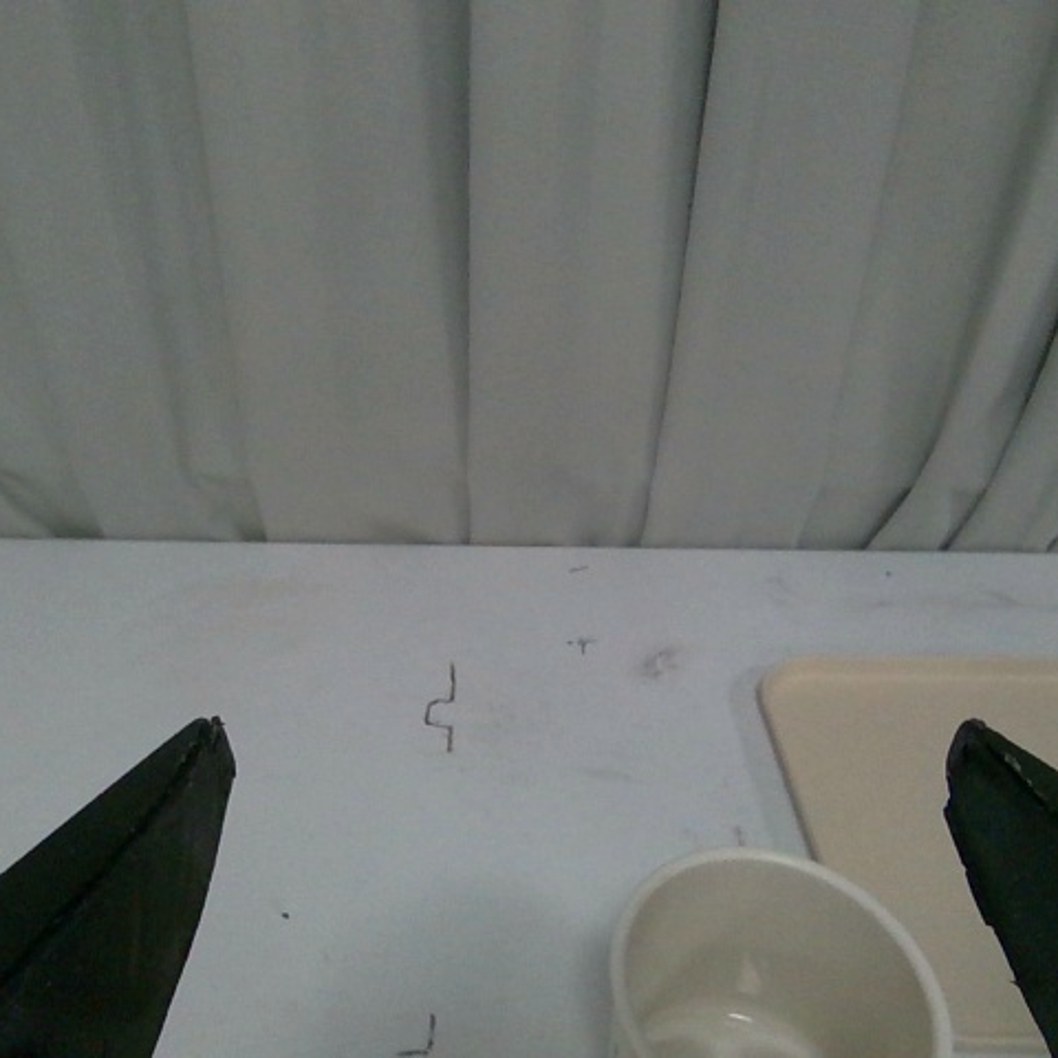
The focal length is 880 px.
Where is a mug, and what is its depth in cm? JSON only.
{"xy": [779, 970], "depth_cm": 31.9}
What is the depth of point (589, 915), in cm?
37.3
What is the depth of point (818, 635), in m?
0.54
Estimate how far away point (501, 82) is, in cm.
43.0
